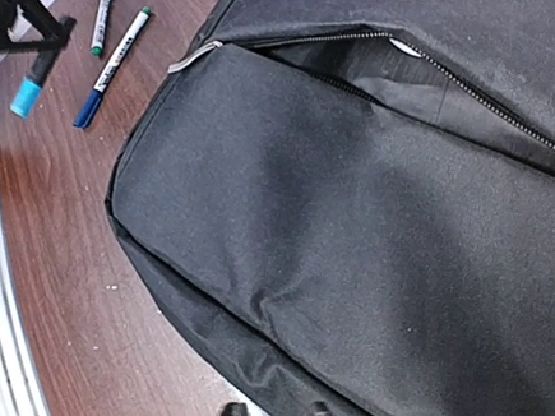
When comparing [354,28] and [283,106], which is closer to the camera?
[354,28]

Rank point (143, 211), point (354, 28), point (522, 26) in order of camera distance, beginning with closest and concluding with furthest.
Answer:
1. point (522, 26)
2. point (354, 28)
3. point (143, 211)

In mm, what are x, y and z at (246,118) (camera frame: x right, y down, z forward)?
(-13, -39, 187)

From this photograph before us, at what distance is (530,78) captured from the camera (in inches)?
4.65

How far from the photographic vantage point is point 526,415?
0.379ft

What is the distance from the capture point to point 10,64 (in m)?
0.529

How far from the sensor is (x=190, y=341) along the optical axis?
19.6 cm

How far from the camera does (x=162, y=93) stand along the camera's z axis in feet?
0.751

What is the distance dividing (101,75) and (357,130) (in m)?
0.317

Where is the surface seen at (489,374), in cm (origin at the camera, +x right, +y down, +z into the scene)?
(7.1, 5.6, 12.7)

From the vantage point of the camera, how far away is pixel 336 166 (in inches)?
6.80

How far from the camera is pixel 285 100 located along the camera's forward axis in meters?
0.180

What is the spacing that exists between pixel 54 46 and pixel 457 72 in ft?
1.158

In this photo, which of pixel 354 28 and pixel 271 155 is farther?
pixel 271 155

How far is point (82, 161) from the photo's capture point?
1.240ft

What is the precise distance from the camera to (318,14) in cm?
15.7

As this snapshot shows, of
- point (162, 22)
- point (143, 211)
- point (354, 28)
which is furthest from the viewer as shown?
point (162, 22)

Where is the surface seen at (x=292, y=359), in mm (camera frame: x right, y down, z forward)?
(6, 61, 169)

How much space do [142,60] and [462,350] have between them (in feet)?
1.208

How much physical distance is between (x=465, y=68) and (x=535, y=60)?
25 millimetres

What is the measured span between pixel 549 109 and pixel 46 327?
39.2 cm

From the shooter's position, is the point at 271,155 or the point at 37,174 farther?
the point at 37,174

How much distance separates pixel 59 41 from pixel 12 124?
189 millimetres
